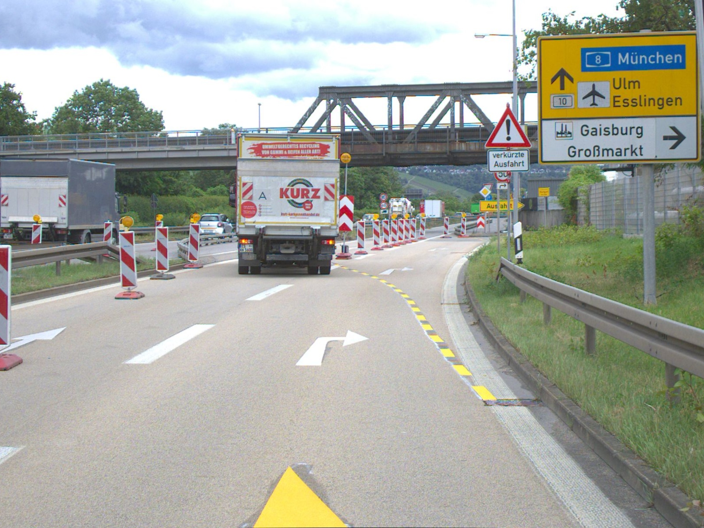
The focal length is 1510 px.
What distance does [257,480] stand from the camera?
30.0 feet

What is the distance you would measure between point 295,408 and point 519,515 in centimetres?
466

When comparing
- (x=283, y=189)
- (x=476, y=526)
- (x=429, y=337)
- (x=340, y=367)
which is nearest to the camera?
(x=476, y=526)

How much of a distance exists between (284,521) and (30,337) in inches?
465

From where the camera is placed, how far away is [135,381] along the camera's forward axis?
1438 centimetres

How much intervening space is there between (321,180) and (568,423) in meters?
25.0

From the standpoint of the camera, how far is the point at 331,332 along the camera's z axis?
68.4 ft

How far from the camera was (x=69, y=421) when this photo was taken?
11.6 m

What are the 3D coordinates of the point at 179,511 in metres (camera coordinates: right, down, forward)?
(-0.94, 1.34, 8.20)

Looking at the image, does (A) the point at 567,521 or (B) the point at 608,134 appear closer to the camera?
(A) the point at 567,521

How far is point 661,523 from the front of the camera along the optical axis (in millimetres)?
7688

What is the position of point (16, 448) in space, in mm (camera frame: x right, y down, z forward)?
(-2293, 1251, 10335)

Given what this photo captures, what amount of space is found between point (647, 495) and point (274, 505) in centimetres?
216

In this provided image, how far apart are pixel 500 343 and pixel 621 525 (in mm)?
11176

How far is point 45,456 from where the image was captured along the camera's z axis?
9.97 metres

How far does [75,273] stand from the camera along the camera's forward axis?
32.2m

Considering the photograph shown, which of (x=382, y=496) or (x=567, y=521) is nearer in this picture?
(x=567, y=521)

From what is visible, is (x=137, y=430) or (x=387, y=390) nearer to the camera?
(x=137, y=430)

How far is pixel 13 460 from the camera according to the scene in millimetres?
9911

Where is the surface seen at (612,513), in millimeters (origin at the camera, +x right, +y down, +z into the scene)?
(1394, 1324, 8063)

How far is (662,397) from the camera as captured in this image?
1145cm

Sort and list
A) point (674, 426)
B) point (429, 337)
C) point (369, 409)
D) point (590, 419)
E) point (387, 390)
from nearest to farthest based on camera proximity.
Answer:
point (674, 426), point (590, 419), point (369, 409), point (387, 390), point (429, 337)

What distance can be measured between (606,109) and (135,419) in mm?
13429
